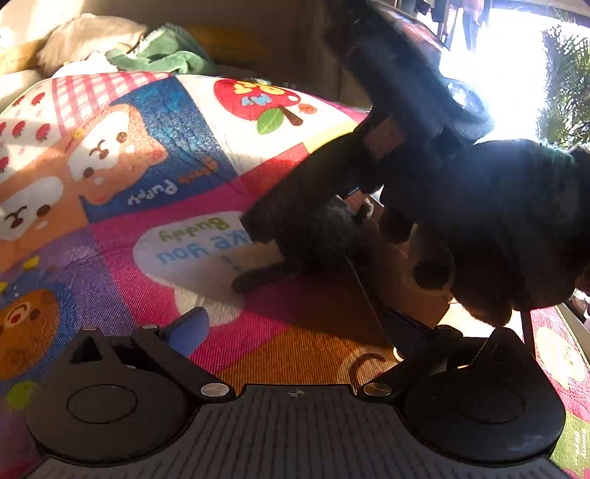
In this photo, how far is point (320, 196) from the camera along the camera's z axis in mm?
141

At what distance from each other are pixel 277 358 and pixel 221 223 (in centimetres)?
16.5

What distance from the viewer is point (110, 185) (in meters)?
0.281

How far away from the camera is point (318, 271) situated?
0.223m

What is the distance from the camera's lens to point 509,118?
158.4 centimetres

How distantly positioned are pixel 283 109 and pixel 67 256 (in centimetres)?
31.7

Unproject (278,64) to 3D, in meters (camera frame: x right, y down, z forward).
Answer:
(-0.060, -0.625, 0.822)

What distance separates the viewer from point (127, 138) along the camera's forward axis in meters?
0.298

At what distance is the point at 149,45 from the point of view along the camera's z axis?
57.9 centimetres

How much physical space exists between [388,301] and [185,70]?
802mm

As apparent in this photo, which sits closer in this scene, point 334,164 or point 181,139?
point 334,164

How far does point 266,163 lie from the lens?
345 millimetres

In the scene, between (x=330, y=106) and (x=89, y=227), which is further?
(x=330, y=106)

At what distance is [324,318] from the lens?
19.8 cm

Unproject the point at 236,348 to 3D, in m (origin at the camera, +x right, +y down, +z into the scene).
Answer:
(-0.036, 0.065, 0.158)

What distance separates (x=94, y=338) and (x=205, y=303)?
0.360 ft

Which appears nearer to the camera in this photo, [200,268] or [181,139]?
[200,268]

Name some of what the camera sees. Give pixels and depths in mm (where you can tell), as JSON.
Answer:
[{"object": "dark furry plush toy", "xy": [325, 235], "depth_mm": 209}, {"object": "cardboard box", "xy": [411, 293]}, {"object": "green cloth", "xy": [162, 55], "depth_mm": 602}, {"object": "pale cushion", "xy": [85, 37]}, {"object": "brightly printed play mat", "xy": [147, 192], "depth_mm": 291}]
